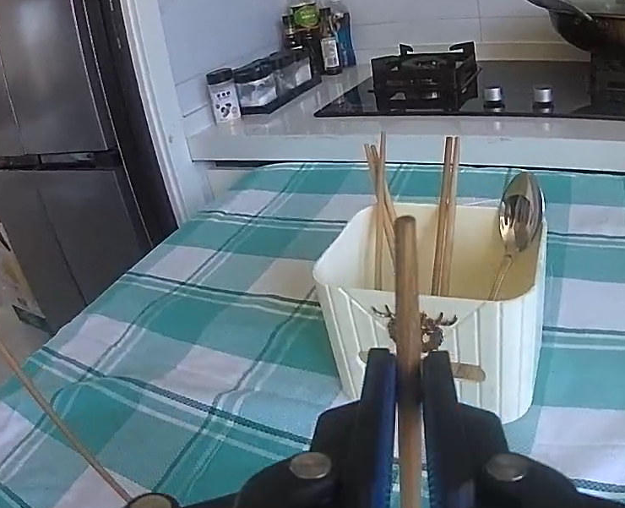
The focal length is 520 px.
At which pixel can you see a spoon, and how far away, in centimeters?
[520, 212], 37.9 centimeters

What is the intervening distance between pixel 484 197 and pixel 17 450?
0.645m

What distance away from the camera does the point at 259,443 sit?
1.339ft

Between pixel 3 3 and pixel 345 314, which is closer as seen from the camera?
pixel 345 314

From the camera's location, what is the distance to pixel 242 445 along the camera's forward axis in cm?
40.9

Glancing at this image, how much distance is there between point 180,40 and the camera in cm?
94.6

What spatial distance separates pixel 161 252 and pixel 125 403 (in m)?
0.299

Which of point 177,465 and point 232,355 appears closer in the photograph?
point 177,465

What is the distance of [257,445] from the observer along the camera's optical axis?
1.330 feet

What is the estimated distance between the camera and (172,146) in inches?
38.50

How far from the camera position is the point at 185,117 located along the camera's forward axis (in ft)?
3.266

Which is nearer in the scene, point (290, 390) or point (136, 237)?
point (290, 390)

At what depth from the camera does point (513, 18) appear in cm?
110.0

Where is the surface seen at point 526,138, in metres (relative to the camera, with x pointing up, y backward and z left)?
(0.168, -0.695, -0.308)

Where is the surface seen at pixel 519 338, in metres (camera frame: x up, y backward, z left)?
(-0.057, -0.321, -0.134)

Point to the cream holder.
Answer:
(444, 326)

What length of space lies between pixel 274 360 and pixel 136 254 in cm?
81.4

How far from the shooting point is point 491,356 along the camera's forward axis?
330 mm

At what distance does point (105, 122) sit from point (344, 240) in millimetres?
816
